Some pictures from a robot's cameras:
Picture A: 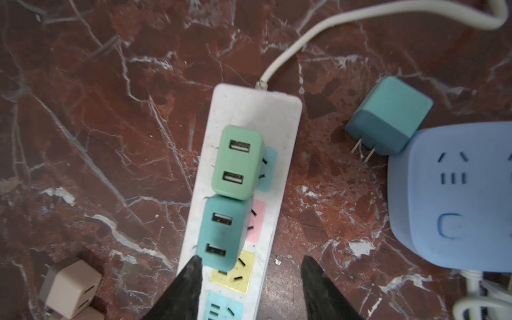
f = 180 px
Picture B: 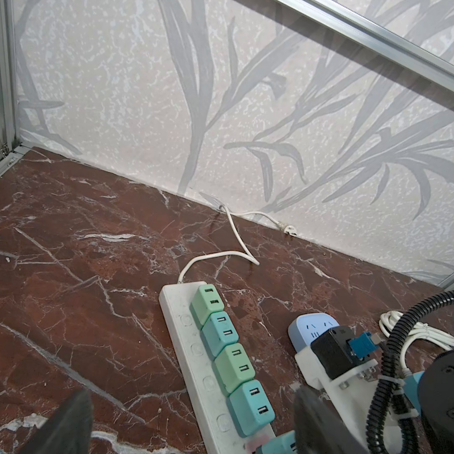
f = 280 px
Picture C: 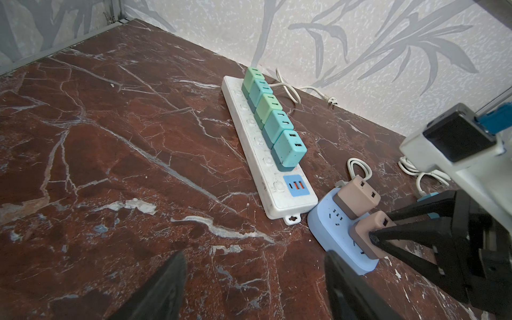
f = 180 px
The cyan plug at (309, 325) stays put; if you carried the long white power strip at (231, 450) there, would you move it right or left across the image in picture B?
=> right
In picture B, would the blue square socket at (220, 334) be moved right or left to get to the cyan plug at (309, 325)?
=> right
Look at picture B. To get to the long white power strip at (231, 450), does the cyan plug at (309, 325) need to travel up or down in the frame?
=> down
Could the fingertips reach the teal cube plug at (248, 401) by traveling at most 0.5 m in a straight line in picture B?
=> yep
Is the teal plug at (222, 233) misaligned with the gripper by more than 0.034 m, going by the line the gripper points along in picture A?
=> nope
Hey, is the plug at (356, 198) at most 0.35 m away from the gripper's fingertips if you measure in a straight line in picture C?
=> yep
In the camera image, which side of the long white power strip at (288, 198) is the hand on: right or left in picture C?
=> left
